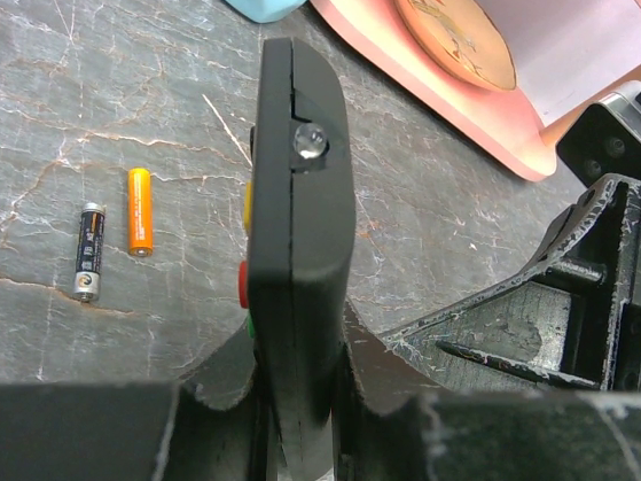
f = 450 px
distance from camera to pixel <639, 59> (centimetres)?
63
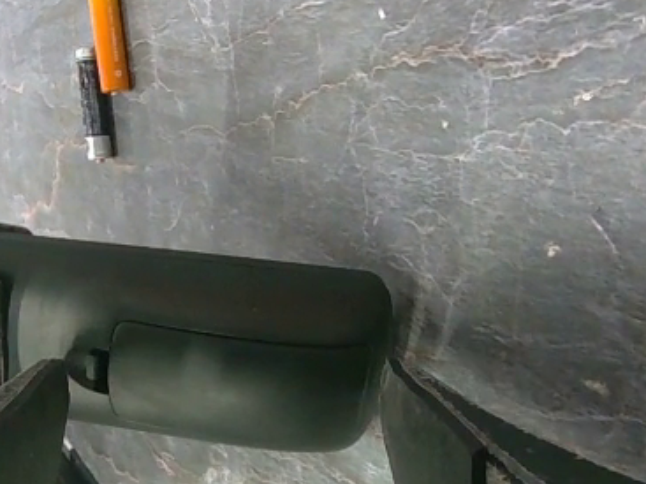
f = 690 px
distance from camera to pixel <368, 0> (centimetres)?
16
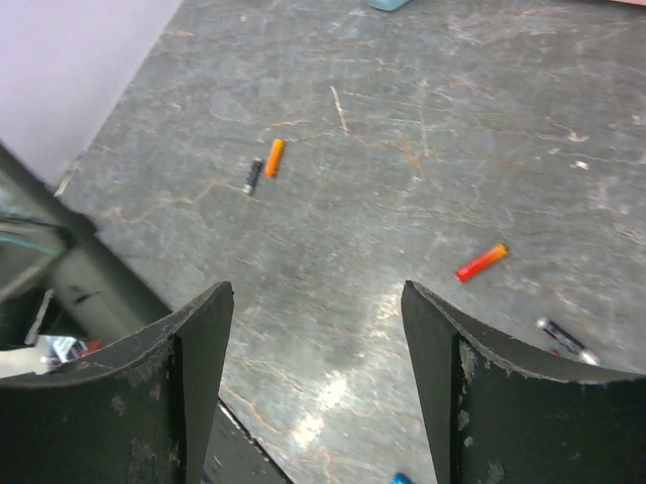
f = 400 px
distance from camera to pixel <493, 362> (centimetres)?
8
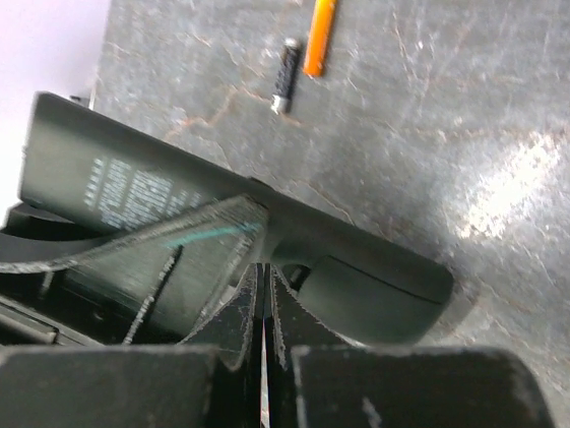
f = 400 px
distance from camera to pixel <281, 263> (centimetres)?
16
